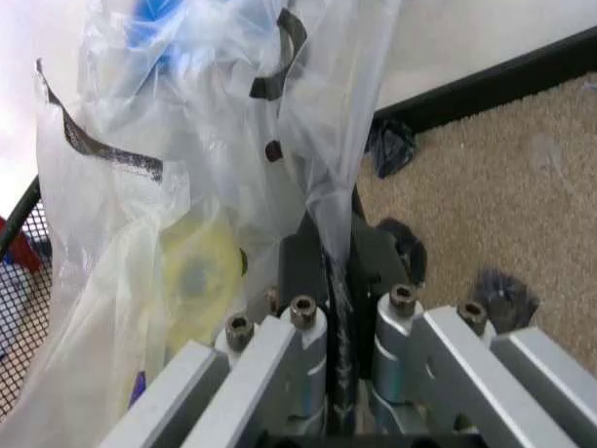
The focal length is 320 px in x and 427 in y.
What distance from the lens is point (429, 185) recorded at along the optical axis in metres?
0.436

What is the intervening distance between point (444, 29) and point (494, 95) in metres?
0.111

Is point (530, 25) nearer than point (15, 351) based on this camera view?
Yes

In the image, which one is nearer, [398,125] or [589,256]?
[589,256]

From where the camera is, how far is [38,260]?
799 millimetres

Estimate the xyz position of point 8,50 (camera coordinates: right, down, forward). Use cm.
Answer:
(-41.7, -18.7, 43.7)

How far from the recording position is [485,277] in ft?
1.190

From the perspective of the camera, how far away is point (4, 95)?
487 millimetres

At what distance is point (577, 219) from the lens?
13.97 inches

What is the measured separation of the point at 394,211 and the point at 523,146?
17.2cm

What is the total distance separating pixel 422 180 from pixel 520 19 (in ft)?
0.587

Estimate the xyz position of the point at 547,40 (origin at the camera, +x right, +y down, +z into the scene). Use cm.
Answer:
(31.1, -17.2, 39.3)

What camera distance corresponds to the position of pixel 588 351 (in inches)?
12.06

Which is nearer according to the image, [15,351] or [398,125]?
[398,125]

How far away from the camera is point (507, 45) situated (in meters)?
0.398

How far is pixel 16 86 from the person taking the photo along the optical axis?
47.7cm

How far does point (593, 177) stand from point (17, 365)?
103.6cm
